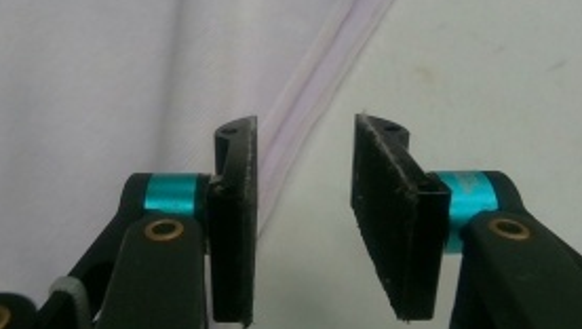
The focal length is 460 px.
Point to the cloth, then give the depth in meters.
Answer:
(24, 53), 0.203 meters

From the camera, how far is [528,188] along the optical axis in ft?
0.520

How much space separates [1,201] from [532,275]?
164 mm

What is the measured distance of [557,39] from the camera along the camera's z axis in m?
0.203

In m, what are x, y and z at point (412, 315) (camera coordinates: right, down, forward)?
(0.021, 0.026, 0.082)

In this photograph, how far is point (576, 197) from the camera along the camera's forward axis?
157 millimetres

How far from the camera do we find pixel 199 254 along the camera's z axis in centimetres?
6.4

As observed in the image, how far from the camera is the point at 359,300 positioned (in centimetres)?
13.7

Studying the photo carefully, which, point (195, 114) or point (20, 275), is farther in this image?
point (195, 114)

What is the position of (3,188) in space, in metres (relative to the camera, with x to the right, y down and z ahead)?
(-0.105, 0.009, 0.160)

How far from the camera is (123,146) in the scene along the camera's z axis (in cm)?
17.1

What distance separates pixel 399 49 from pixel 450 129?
4.7cm

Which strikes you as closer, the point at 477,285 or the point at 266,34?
the point at 477,285

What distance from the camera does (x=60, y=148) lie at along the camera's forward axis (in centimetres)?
17.0

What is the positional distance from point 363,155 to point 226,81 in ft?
0.335

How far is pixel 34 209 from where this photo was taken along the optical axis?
6.10 inches

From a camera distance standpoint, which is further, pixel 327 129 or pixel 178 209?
pixel 327 129

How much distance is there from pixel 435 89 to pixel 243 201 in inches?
5.23
